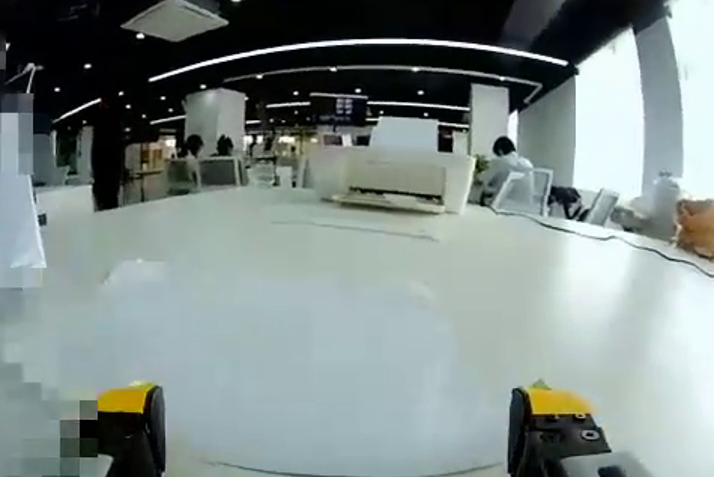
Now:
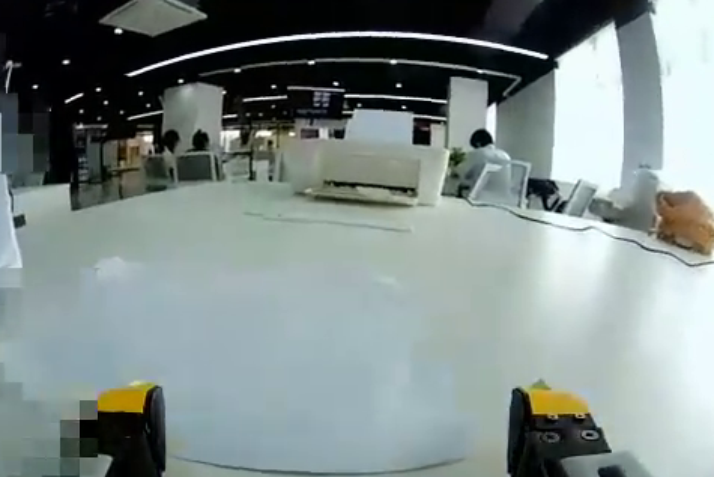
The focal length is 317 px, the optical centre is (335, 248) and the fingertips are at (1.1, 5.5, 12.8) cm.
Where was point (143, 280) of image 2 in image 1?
[161, 283]
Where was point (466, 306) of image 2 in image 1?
[495, 314]
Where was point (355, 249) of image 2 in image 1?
[384, 256]
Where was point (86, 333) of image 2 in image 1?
[105, 336]
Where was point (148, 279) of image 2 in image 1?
[166, 282]
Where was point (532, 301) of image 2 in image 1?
[554, 310]
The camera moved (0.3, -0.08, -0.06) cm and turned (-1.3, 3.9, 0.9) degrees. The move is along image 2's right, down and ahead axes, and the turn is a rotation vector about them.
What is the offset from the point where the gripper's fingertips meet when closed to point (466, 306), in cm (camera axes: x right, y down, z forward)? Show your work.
In image 1: (495, 314)
Lens distortion: too large to triangulate
Depth by eye ≈ 23.4 cm
Right of the camera ≈ 10.4 cm
Down from the camera ≈ 4.6 cm
Offset = (right, down, depth) - fingertips = (10.4, 4.6, 23.4) - (1.1, 5.5, 12.8) = (9.3, -0.9, 10.6) cm
Between the fingers? no
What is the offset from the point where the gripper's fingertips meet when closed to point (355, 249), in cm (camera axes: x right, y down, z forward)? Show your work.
In image 1: (384, 256)
Lens distortion: small
Corrected for the turn = (384, 256) rotated by (1.3, -3.9, -0.9) degrees = (362, 248)
Disparity in x = 362 - 355 = 7 px, too small to triangulate
Depth by eye ≈ 37.4 cm
Right of the camera = (x - centre x) · depth / focal length = (355 - 335) · 37.4 / 317 = 2.4 cm
Down from the camera = (y - centre y) · depth / focal length = (249 - 248) · 37.4 / 317 = 0.1 cm
Offset = (right, down, depth) - fingertips = (2.4, 0.1, 37.4) - (1.1, 5.5, 12.8) = (1.3, -5.4, 24.6) cm
Between the fingers? no
